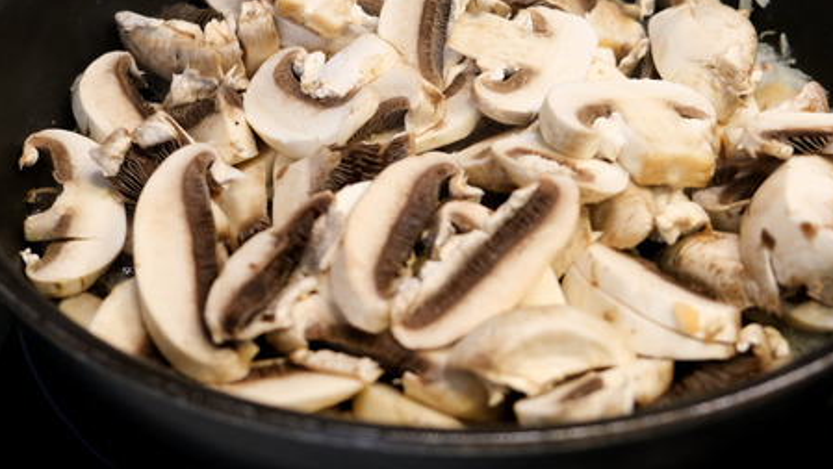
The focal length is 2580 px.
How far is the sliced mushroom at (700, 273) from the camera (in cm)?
74.3
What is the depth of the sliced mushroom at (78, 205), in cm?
76.3
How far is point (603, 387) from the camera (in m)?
0.705
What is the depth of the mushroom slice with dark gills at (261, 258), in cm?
72.7
